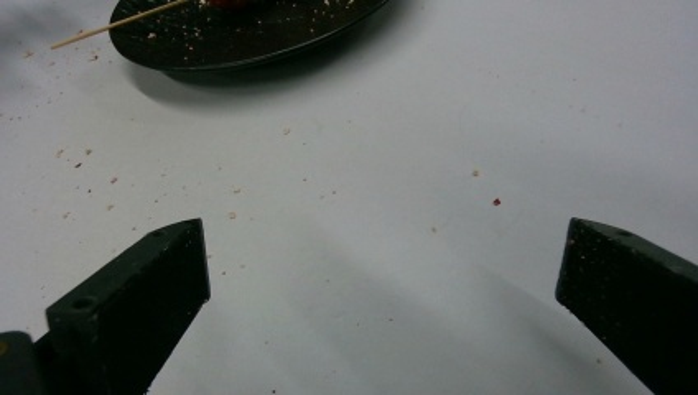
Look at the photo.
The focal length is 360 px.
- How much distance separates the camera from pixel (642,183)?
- approx. 13.0 cm
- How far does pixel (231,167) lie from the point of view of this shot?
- approx. 17.0 cm
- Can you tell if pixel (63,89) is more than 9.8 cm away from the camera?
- yes
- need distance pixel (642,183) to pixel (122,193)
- approx. 22.1 cm
